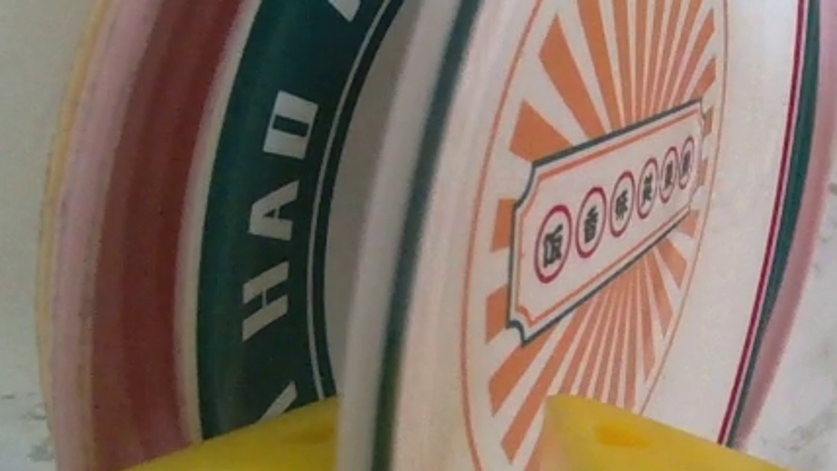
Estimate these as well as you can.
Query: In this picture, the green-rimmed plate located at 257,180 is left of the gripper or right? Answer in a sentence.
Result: Relative to my fingers, the green-rimmed plate located at 257,180 is on my left.
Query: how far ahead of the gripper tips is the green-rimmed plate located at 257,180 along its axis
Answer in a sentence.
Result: Depth-wise, along the approach, the green-rimmed plate located at 257,180 lies in front of the fingers by 0.018 m.
